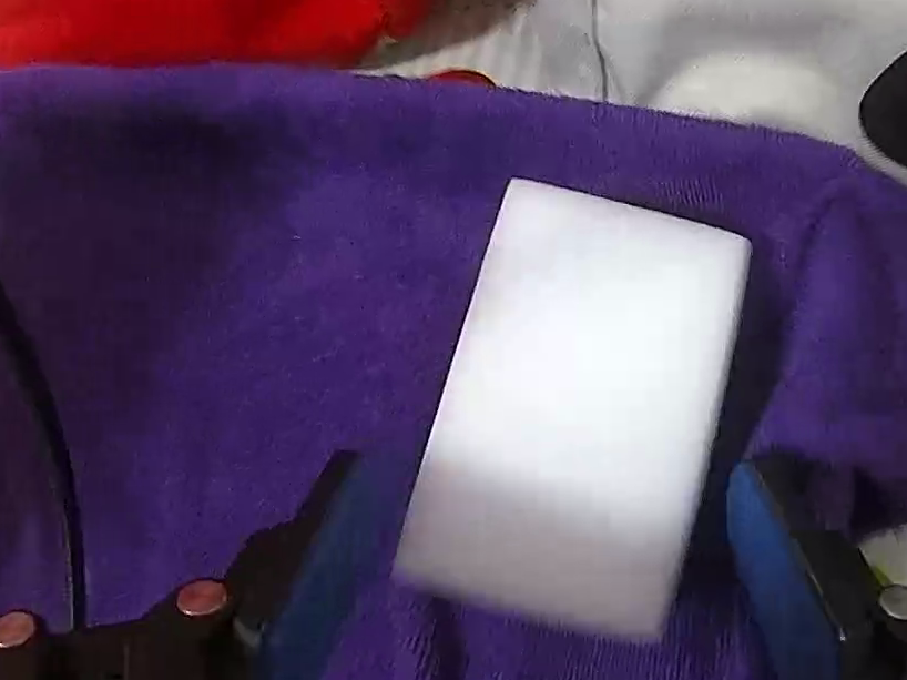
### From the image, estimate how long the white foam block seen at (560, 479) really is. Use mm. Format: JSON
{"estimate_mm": 79}

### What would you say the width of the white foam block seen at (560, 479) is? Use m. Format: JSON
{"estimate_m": 0.05}

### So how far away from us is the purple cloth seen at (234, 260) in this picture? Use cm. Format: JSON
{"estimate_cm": 18}

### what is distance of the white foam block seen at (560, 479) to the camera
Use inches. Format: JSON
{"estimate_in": 5}

